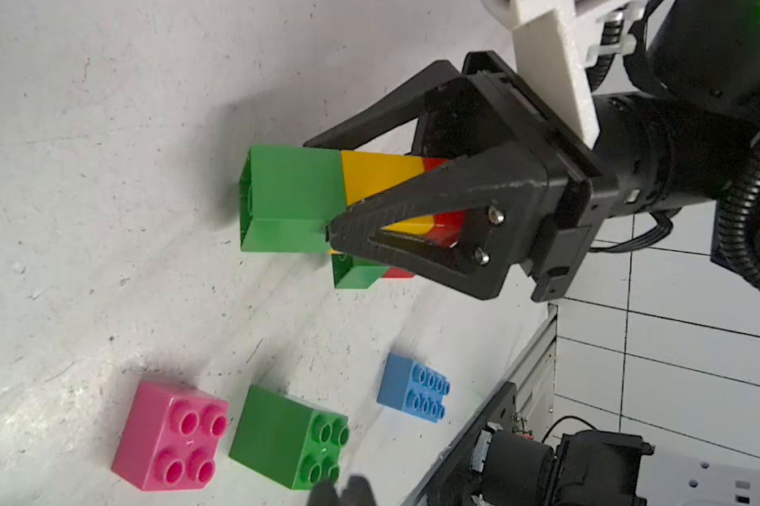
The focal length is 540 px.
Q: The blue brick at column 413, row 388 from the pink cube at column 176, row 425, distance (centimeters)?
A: Estimated: 20.7 cm.
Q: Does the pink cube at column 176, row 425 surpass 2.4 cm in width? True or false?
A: True
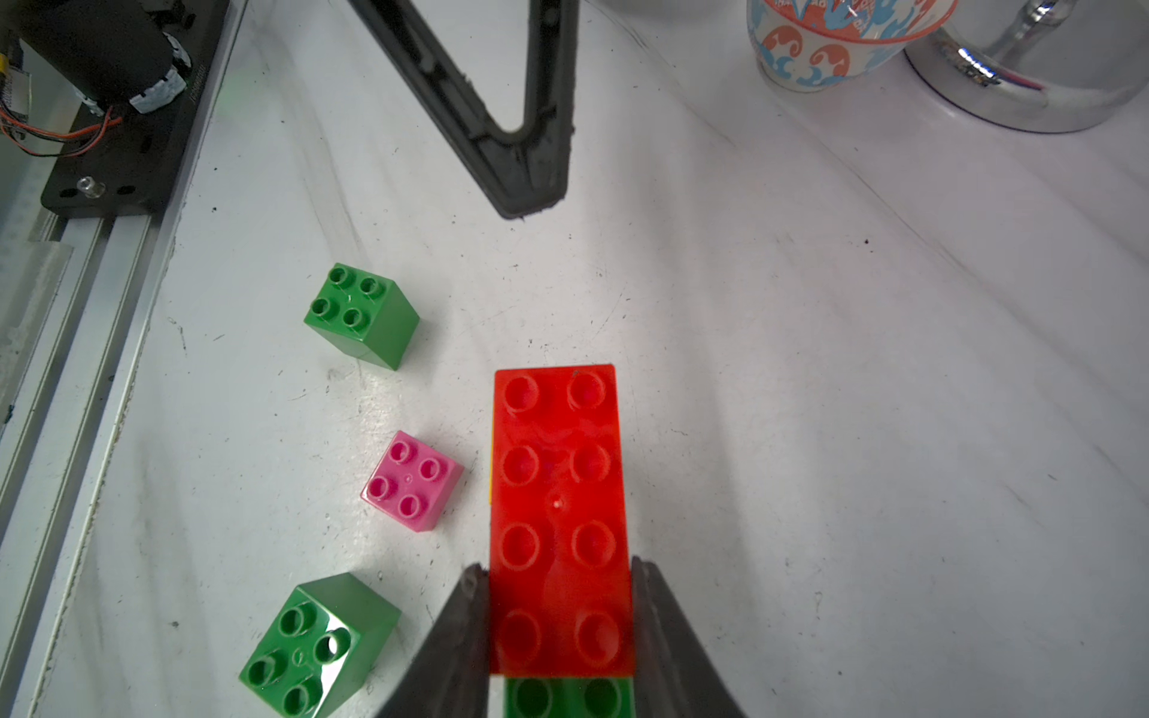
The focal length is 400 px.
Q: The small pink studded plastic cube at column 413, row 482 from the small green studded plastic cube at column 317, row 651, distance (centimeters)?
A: Estimated: 6.2 cm.
